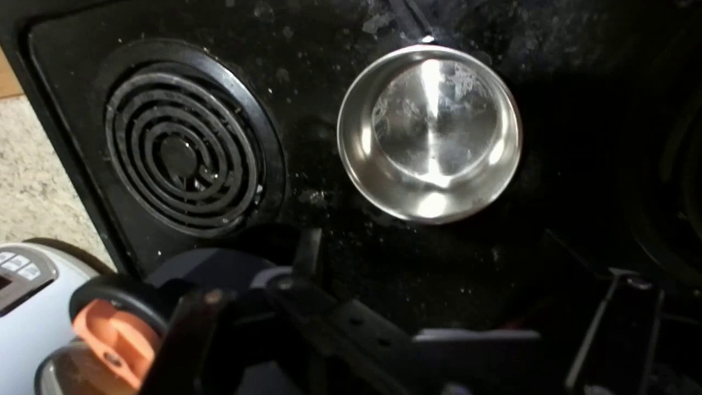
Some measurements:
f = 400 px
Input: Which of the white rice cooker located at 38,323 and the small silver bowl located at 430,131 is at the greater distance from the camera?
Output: The white rice cooker, it's more distant.
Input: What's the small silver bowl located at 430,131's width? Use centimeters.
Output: 11.1 centimeters wide.
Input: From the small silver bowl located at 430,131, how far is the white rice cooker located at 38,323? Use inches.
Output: They're about 18.5 inches apart.
